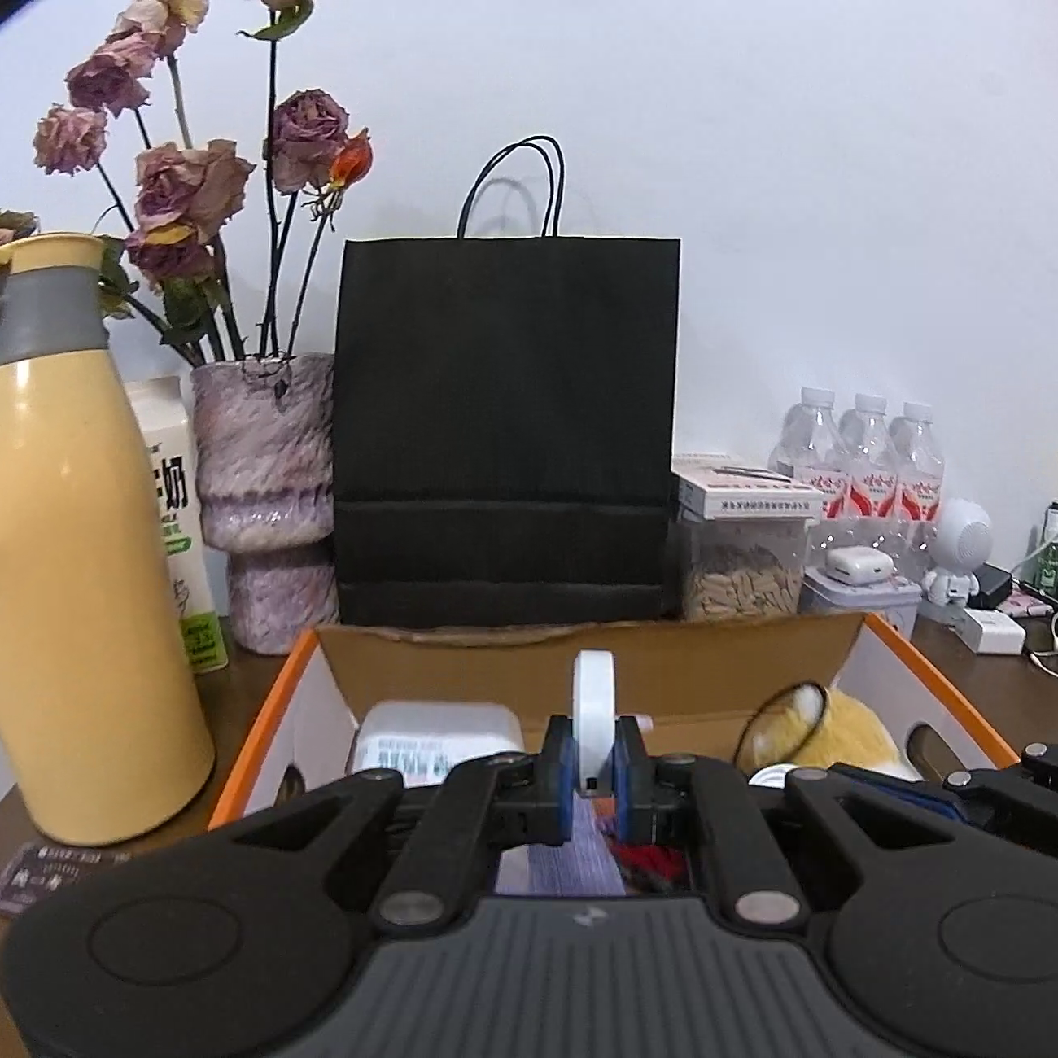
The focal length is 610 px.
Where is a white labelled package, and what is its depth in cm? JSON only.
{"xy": [435, 737], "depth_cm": 21.1}
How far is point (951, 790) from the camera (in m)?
0.139
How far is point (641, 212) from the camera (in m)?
0.465
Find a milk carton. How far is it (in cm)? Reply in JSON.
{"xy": [177, 522], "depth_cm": 36.9}
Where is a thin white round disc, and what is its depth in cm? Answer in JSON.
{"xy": [592, 700], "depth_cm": 13.5}
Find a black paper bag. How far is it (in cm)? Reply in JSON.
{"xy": [504, 422], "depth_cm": 41.7}
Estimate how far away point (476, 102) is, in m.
0.405
